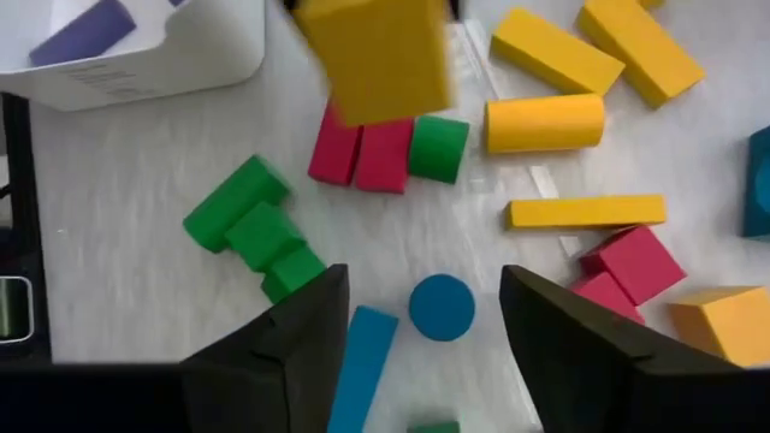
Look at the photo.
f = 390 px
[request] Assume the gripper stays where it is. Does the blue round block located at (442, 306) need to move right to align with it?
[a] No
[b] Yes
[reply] [a]
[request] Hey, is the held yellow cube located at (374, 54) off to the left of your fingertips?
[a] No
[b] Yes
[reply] [b]
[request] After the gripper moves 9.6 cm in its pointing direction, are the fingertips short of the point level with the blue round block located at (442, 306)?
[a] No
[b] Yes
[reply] [a]
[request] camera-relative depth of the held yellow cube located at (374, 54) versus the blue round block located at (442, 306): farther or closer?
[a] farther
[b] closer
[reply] [b]
